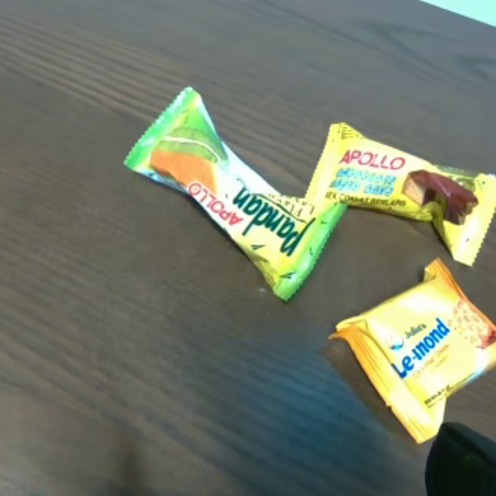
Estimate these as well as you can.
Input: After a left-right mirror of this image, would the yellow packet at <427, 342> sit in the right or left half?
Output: Left
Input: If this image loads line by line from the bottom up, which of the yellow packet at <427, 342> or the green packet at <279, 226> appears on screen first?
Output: The yellow packet
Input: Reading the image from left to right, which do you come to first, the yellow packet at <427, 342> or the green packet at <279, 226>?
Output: The green packet
